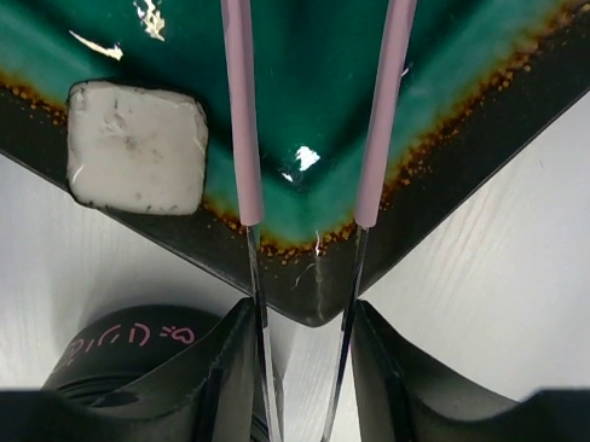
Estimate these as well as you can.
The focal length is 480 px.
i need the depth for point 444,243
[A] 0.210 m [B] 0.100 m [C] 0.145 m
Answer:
[A]
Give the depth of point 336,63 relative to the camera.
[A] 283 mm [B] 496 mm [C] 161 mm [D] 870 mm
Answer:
[C]
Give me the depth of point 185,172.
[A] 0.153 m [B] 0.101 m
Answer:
[A]
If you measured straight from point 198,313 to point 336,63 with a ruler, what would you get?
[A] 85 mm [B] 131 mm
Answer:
[B]
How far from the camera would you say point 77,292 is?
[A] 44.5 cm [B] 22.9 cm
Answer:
[B]
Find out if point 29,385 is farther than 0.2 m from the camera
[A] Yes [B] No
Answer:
[A]
